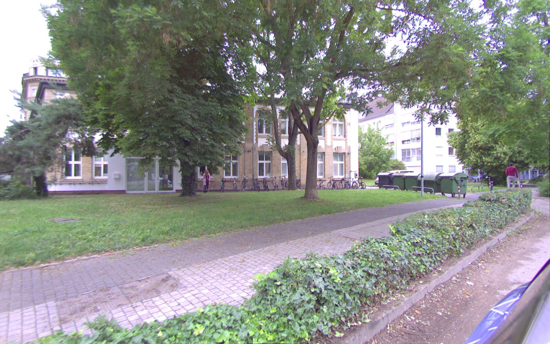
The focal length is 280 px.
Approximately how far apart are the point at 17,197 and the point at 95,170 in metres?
7.10

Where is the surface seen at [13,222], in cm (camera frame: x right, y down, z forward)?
(-728, 145, 802)

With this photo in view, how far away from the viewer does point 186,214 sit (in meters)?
8.68

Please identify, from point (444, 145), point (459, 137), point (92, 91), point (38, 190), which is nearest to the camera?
point (92, 91)

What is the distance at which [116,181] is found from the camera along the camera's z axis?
1984 cm

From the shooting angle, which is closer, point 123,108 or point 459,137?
point 123,108

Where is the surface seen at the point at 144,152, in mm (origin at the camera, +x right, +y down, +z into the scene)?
(-4166, -517, 9320)

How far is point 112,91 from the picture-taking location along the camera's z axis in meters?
7.65

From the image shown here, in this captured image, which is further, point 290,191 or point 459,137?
point 459,137

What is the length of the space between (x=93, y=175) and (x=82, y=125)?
816 cm

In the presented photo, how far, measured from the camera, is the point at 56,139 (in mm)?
14030

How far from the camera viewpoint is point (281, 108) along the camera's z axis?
35.2 ft

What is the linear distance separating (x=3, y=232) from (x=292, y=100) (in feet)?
22.8

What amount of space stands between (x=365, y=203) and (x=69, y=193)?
19225 millimetres

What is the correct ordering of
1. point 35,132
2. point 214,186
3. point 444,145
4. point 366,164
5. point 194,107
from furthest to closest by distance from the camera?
point 444,145 → point 366,164 → point 214,186 → point 35,132 → point 194,107

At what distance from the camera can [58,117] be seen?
14351 mm

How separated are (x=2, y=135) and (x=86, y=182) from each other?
7.44 metres

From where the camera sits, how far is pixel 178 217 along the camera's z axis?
8.25 m

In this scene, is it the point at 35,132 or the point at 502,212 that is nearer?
the point at 502,212

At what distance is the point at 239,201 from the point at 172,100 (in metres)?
4.57

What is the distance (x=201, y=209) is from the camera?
946 cm

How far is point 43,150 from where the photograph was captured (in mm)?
14300

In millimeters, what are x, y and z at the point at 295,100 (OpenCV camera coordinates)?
(387, -1043, 4524)
